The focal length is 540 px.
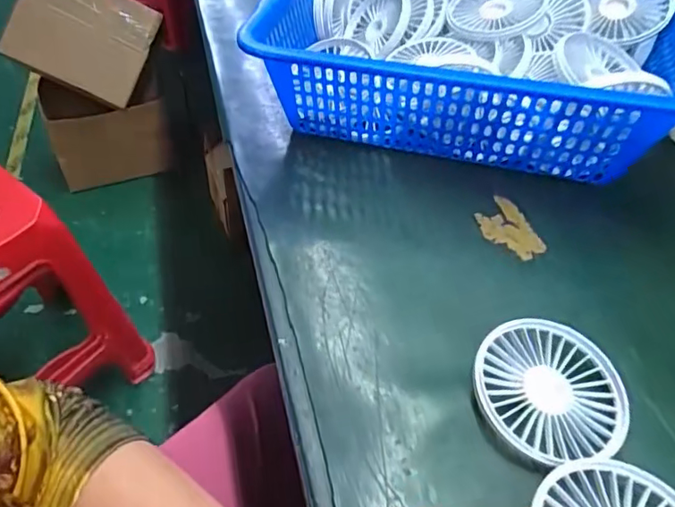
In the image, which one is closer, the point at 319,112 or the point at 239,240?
the point at 319,112

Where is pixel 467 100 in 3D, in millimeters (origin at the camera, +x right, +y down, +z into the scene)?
(105, -126, 449)

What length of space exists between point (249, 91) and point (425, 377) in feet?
1.236

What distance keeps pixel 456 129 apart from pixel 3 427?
40.1 centimetres

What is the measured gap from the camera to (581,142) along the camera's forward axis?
1.498 feet

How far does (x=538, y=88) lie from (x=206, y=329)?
37.76 inches

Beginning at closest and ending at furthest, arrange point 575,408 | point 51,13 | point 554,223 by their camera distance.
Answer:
1. point 575,408
2. point 554,223
3. point 51,13

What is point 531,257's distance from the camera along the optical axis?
0.445 meters

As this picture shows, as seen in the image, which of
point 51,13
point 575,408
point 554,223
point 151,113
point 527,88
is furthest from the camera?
point 151,113

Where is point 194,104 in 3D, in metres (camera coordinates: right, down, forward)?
(-0.367, -0.382, 1.326)

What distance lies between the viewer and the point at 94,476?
273 millimetres

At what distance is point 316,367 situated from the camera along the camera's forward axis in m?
0.379

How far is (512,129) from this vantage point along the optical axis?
46.4cm

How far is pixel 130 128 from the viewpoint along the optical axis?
133.4 cm

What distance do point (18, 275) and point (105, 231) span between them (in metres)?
0.616

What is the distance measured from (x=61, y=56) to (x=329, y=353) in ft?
4.090

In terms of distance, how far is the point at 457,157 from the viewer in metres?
0.511

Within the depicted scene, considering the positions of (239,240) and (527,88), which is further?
(239,240)

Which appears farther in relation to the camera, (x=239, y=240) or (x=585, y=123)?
(x=239, y=240)

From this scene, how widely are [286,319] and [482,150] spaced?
23.9 cm

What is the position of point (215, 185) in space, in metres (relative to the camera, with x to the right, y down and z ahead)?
(-0.313, -0.173, 1.336)

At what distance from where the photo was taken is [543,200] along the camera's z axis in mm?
491

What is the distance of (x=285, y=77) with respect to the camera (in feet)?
1.535
